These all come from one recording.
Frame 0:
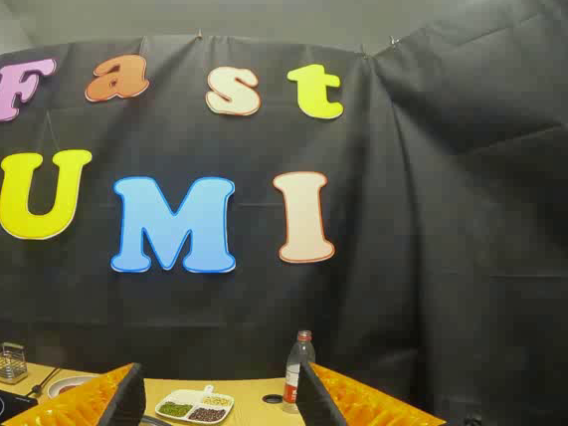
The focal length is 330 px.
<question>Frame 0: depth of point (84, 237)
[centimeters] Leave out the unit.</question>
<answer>78.0</answer>
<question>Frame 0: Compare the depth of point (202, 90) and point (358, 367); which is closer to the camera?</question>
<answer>point (358, 367)</answer>
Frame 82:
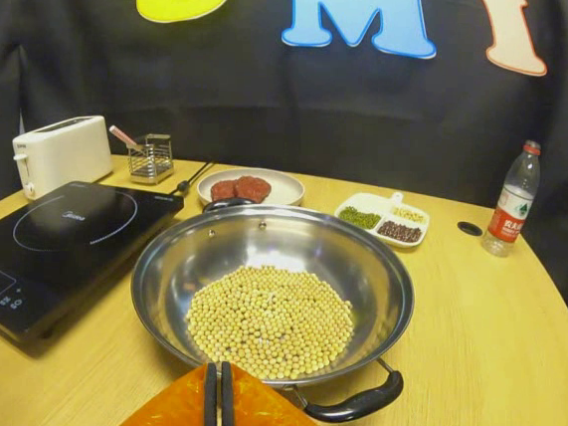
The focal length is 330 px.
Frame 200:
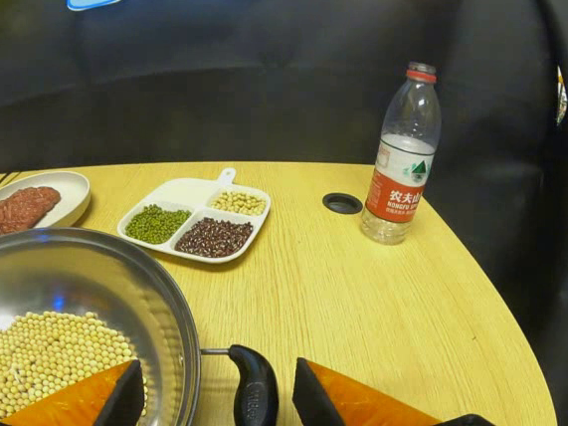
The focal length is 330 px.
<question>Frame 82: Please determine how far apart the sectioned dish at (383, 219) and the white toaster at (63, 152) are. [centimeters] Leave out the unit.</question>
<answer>62.6</answer>
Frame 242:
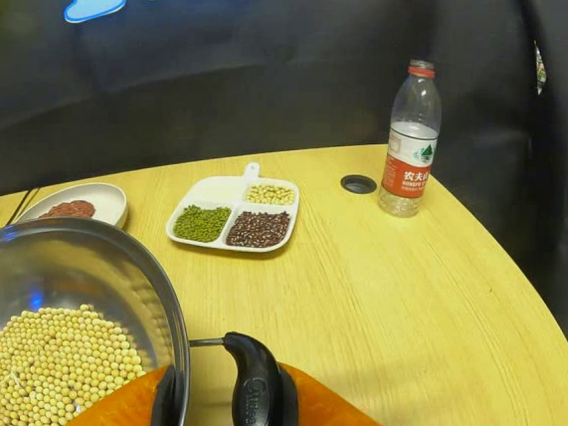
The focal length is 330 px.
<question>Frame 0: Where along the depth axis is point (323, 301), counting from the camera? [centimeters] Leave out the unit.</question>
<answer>91.9</answer>
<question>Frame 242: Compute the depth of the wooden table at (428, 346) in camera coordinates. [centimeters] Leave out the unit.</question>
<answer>25.1</answer>
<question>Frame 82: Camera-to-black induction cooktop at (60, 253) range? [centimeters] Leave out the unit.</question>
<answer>30.5</answer>
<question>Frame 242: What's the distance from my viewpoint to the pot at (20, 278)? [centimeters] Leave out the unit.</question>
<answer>20.0</answer>
